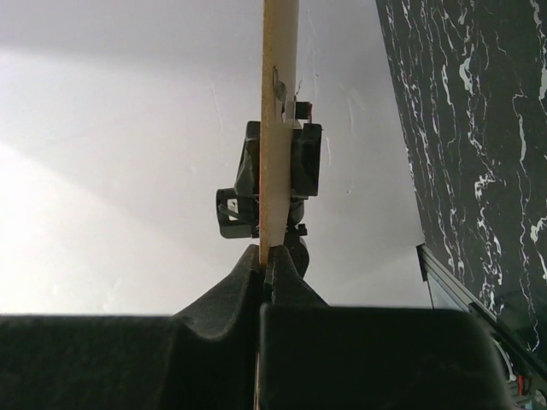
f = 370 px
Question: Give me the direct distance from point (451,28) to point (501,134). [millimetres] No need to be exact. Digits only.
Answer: 138

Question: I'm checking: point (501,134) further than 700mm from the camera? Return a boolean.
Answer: False

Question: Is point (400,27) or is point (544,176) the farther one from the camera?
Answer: point (400,27)

